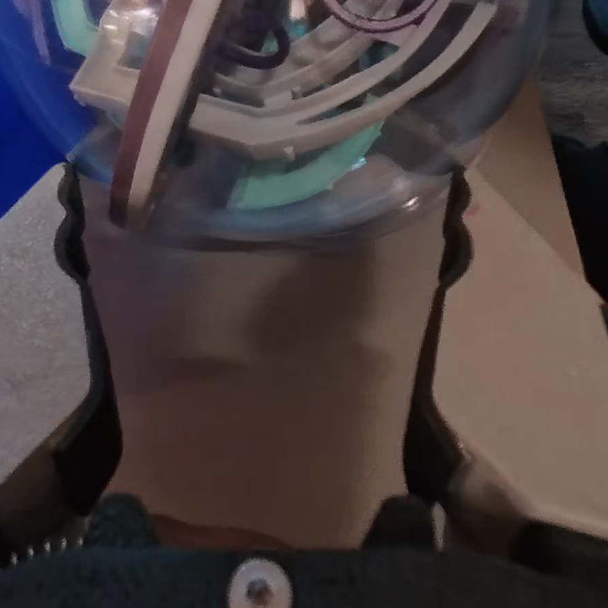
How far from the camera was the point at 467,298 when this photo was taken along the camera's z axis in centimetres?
9.1

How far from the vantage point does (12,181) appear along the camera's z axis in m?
0.19

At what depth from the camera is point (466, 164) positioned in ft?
0.40

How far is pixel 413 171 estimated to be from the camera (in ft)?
0.35

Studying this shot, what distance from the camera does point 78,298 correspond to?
0.285 feet
